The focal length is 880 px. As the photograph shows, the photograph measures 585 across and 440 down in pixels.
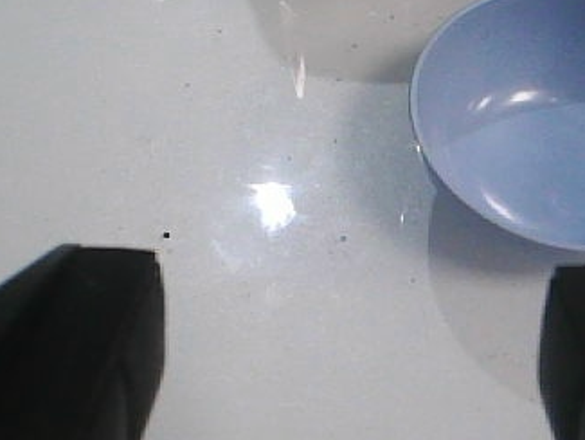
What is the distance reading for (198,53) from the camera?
0.45 meters

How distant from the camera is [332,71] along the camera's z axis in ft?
1.44

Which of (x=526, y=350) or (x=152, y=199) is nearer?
(x=526, y=350)

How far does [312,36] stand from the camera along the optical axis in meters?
0.45

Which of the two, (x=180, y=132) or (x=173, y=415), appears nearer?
(x=173, y=415)

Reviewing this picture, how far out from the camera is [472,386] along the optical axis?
1.168 ft

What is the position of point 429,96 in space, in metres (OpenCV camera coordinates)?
(0.059, -0.053, 0.373)

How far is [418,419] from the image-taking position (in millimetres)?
351

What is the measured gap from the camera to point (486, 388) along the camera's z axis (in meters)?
0.35

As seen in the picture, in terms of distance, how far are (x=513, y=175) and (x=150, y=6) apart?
0.699 ft

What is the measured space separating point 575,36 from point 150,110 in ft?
0.68

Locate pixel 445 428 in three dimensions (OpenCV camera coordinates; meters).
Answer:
(0.059, 0.079, 0.349)

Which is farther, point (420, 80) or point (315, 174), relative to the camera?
point (315, 174)

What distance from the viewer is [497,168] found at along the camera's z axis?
39.8cm

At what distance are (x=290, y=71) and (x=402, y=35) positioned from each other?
62mm

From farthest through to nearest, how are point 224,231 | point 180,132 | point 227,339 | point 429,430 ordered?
point 180,132
point 224,231
point 227,339
point 429,430

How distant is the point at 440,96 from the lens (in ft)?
1.26

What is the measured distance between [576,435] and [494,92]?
0.33 meters

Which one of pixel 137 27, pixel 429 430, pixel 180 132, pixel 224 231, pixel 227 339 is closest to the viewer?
pixel 429 430

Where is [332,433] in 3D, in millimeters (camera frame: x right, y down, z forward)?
(16, 81, 351)

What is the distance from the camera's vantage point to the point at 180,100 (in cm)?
43.6

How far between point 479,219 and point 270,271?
9.8cm
